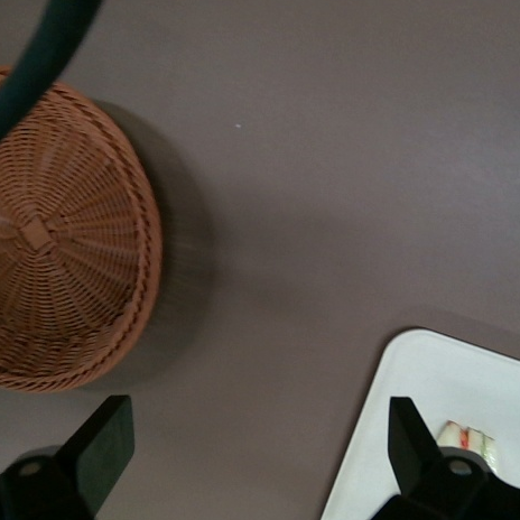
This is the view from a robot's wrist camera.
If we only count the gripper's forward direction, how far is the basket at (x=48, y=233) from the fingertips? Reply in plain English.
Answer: Along the tool axis, the basket at (x=48, y=233) sits beyond the tool tip by 26.6 centimetres.
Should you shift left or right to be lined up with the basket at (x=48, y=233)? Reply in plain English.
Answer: To reach the basket at (x=48, y=233), the hand has to go left.
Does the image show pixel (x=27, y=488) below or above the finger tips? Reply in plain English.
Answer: In the image, pixel (x=27, y=488) is below the finger tips.
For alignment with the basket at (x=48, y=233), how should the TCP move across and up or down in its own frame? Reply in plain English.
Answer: To center the basket at (x=48, y=233) on the tool axis, the gripper moves 22.6 centimetres left and 3.7 centimetres up.
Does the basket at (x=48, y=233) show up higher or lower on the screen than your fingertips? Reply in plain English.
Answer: In the picture, the basket at (x=48, y=233) appears higher than the fingertips.
